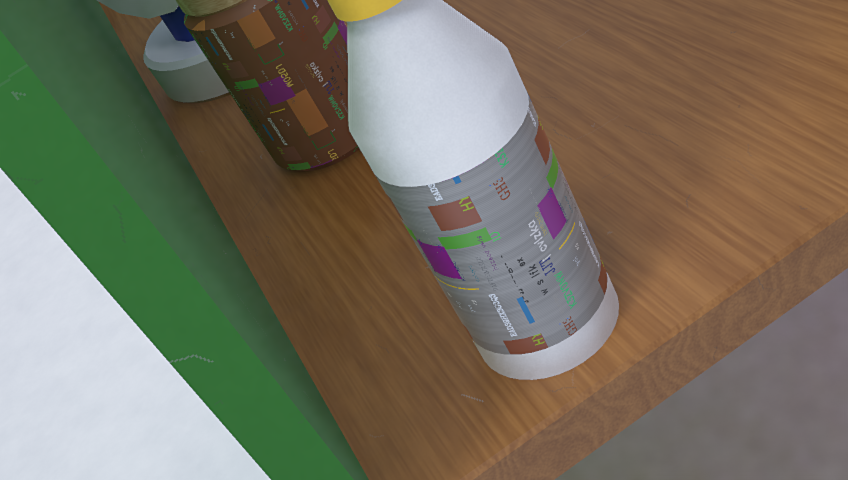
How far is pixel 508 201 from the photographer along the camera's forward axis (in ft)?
1.11

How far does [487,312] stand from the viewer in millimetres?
369

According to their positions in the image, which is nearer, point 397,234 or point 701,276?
point 701,276

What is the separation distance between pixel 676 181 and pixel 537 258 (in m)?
0.11

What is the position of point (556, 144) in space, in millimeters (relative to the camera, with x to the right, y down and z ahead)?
(64, -46, 495)

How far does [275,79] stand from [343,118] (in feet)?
0.14

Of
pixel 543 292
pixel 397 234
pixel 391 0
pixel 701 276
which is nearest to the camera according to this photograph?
pixel 391 0

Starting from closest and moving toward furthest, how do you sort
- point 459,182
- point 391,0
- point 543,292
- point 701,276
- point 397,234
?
point 391,0 < point 459,182 < point 543,292 < point 701,276 < point 397,234

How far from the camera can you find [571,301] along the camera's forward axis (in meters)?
0.37

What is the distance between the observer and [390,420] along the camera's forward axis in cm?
40.6

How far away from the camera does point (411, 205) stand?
0.34 meters

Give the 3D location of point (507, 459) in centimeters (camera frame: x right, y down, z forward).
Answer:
(3.0, 8.0, 37.2)

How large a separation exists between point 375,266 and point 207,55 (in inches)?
5.92

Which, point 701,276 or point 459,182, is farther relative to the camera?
point 701,276

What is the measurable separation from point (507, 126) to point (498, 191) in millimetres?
22

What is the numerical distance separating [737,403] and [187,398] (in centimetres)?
78.7

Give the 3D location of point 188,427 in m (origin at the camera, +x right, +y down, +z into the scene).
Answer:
(-0.330, 0.263, 1.436)

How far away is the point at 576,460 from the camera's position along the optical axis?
387 millimetres

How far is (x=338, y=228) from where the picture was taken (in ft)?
1.71

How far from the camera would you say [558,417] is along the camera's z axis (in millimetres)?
373

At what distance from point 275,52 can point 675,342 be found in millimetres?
256

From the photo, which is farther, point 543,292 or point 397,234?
point 397,234

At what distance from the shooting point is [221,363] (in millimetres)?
292
